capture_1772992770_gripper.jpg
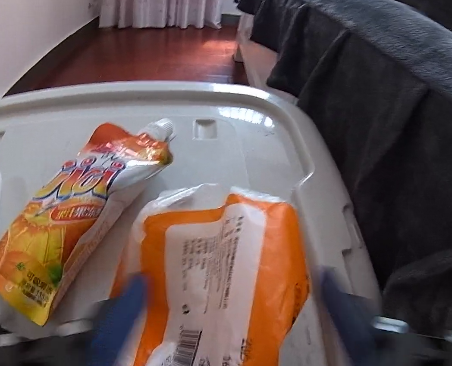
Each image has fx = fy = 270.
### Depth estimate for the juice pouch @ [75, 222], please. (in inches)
4.6 inches.

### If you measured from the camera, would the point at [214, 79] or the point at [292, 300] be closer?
The point at [292, 300].

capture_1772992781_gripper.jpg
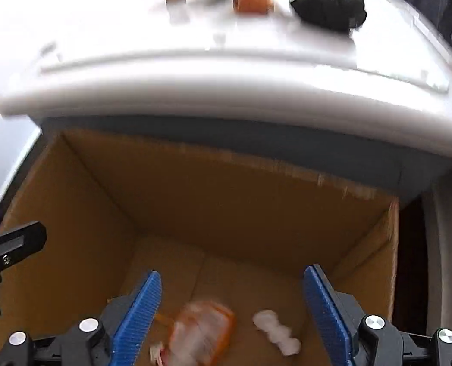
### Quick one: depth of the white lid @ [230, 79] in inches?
7.6 inches.

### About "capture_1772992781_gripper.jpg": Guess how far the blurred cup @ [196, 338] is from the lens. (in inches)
14.1 inches.

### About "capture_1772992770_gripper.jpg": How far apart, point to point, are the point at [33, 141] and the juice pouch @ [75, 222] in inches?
5.7 inches.

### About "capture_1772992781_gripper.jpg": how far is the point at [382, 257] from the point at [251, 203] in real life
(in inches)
5.3 inches.

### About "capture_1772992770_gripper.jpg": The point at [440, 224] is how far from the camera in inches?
4.2 inches.

